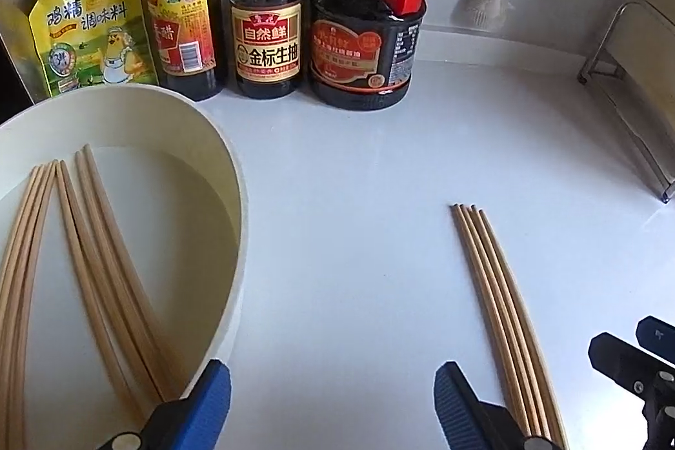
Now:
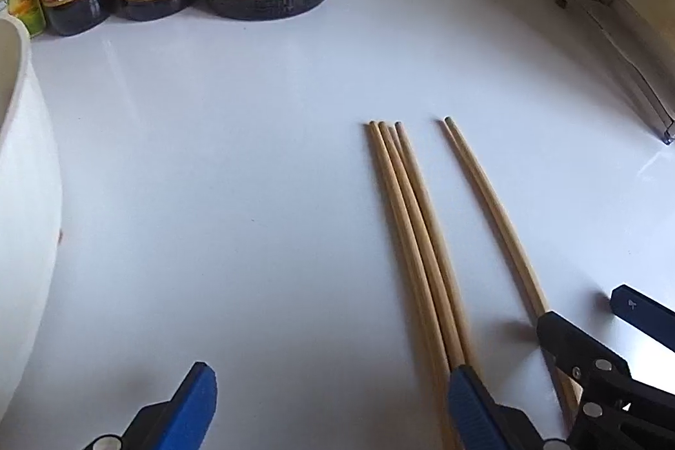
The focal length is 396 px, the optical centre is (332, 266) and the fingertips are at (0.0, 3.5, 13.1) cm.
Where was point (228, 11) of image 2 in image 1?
[331, 99]
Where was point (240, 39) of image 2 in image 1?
[340, 124]
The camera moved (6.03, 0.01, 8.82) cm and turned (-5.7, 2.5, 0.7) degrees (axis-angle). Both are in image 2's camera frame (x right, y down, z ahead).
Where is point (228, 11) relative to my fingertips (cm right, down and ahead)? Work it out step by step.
Match in image 1: (331, 99)
Lens distortion: too large to triangulate
Estimated depth ≈ 23.6 cm
Right of the camera ≈ -7.5 cm
Down from the camera ≈ -18.5 cm
From the fingertips = (right, down, depth) − fingertips = (-7.5, -18.5, 23.6) − (0.0, 3.5, 13.1) = (-7.5, -22.0, 10.5) cm
Between the fingers? no
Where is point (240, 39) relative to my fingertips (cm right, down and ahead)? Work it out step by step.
Match in image 1: (340, 124)
Lens distortion: too large to triangulate
Estimated depth ≈ 23.4 cm
Right of the camera ≈ -6.4 cm
Down from the camera ≈ -15.6 cm
From the fingertips = (right, down, depth) − fingertips = (-6.4, -15.6, 23.4) − (0.0, 3.5, 13.1) = (-6.4, -19.1, 10.3) cm
Between the fingers? no
